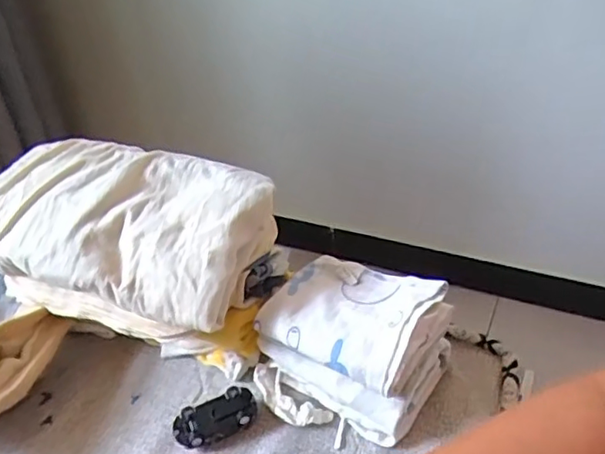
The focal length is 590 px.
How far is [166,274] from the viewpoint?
1.445ft

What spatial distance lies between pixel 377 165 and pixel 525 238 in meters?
0.300

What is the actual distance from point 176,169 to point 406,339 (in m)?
0.236

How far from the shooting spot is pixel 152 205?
47.2cm

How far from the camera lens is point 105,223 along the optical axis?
0.464m

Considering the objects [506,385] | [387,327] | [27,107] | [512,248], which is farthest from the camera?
[27,107]

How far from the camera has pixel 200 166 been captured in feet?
1.647

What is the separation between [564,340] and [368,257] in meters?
0.433

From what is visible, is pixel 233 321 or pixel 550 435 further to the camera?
pixel 233 321

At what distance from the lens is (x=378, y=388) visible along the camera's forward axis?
409mm

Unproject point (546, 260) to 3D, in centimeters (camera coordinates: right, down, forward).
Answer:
(44.1, 6.0, 107.2)

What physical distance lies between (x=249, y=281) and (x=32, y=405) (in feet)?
0.713

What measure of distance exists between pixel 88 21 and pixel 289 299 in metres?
0.995

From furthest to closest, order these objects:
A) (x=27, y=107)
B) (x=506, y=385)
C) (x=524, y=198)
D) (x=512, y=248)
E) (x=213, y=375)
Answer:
(x=27, y=107), (x=512, y=248), (x=524, y=198), (x=213, y=375), (x=506, y=385)

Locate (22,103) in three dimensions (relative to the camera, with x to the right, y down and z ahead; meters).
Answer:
(-0.640, -0.282, 1.325)

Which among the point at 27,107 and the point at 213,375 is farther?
the point at 27,107

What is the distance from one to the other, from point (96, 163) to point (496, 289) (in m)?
0.898

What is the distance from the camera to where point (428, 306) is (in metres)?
0.429

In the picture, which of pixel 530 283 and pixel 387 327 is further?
pixel 530 283

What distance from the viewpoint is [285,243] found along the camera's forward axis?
1391mm

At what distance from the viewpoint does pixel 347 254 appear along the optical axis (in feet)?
4.542

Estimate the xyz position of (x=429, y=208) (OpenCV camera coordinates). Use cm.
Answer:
(23.1, -3.4, 107.3)

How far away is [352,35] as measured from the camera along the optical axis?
590 mm
